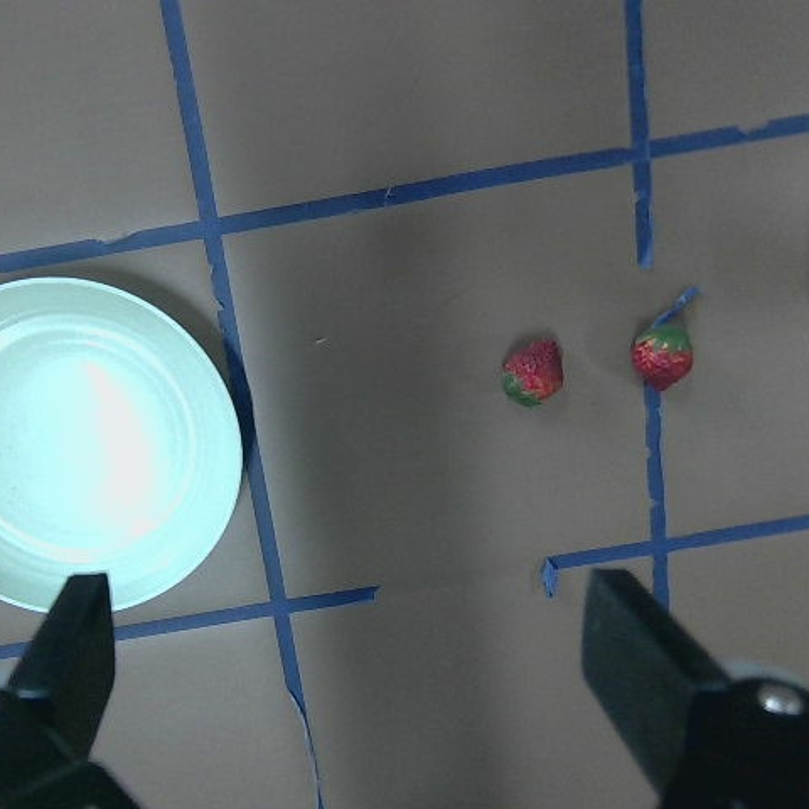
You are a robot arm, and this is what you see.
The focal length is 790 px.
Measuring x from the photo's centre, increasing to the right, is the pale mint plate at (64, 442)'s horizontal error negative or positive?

negative

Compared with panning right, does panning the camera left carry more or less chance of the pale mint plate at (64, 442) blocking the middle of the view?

more

